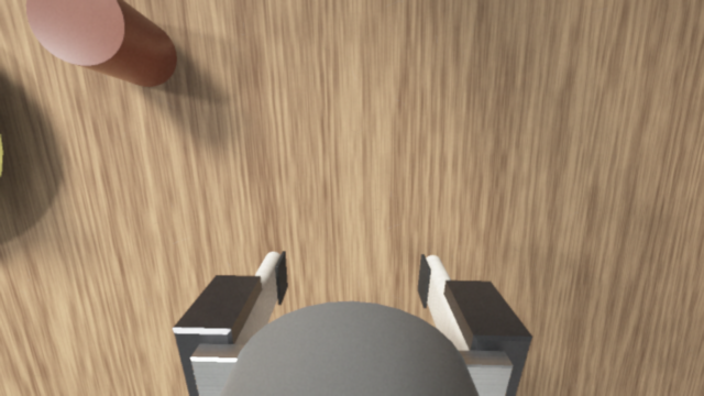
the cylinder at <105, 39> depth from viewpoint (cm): 15.2
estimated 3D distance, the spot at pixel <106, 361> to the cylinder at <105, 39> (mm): 267
